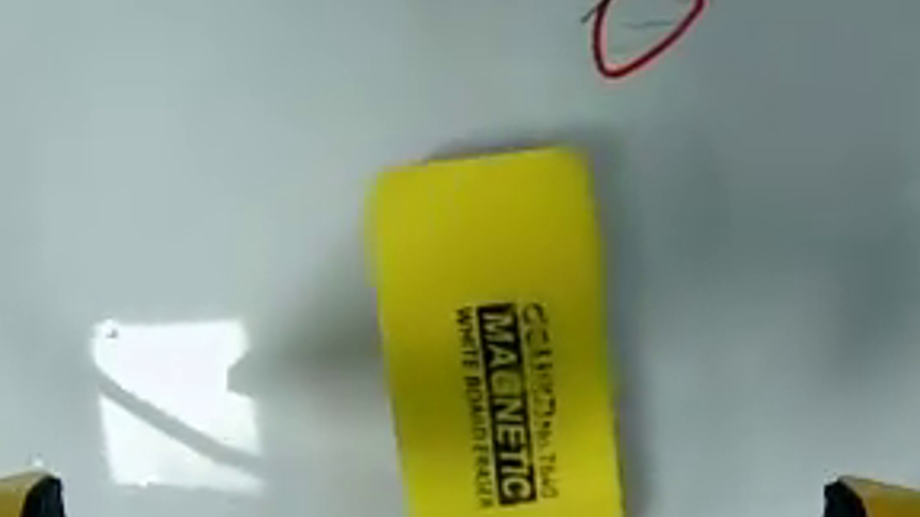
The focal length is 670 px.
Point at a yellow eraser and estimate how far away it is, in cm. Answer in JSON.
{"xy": [487, 263], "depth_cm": 14.0}
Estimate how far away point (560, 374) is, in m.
0.138
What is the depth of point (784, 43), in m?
0.169
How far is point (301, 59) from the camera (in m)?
0.171
